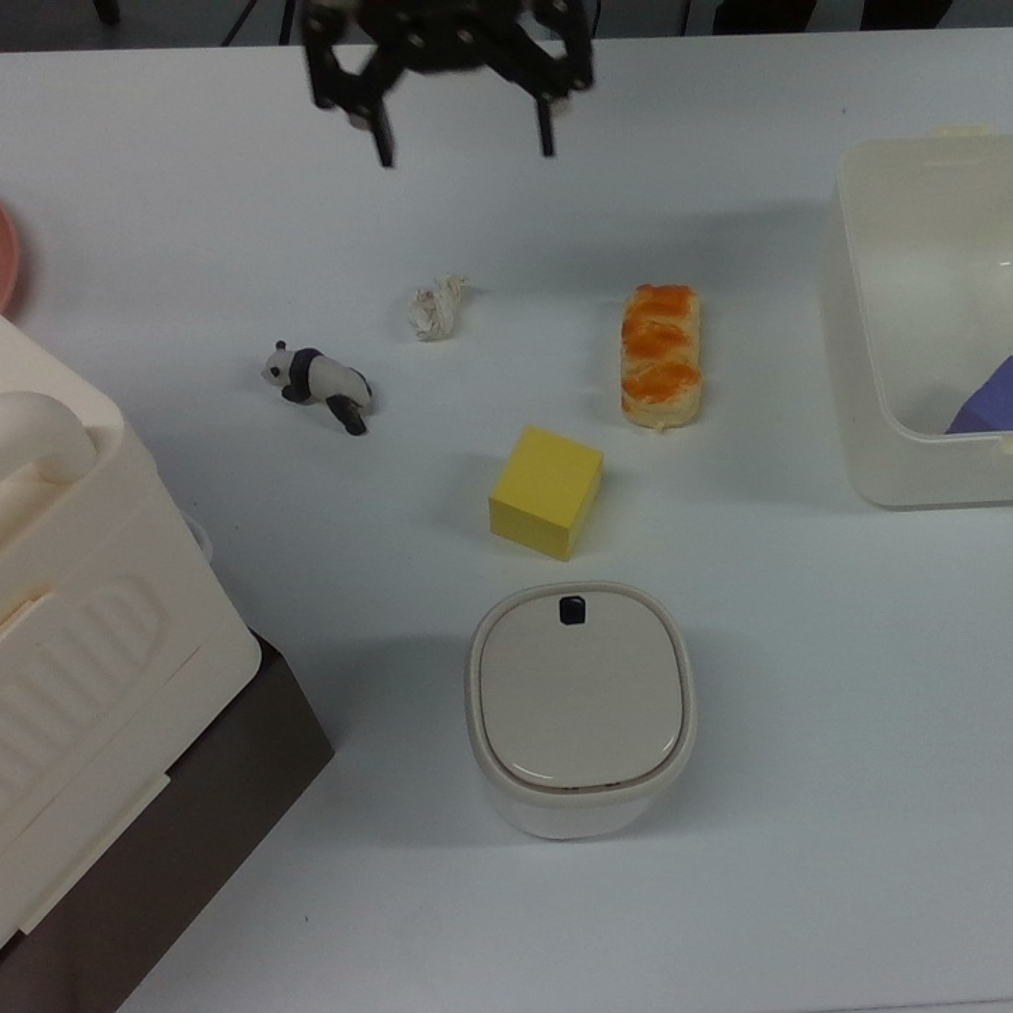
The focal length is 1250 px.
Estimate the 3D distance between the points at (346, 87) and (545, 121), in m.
0.109
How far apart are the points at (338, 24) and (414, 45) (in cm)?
4.3
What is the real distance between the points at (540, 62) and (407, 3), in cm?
10.1
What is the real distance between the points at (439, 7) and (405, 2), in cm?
1.6
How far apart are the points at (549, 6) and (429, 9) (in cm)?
6.5
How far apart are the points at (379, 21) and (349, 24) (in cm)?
1.9
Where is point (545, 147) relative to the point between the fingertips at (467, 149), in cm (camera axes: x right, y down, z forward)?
4.5, 0.3, -1.6
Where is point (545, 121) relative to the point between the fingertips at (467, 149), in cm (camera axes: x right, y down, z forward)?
4.5, -0.7, -3.0
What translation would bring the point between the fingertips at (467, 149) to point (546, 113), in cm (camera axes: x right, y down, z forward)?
4.6, -1.0, -3.5
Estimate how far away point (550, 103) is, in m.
0.684
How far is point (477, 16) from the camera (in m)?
0.634
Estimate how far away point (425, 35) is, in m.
0.636
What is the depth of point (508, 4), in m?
0.629
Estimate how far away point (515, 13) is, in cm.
63.4
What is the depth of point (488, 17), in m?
0.635
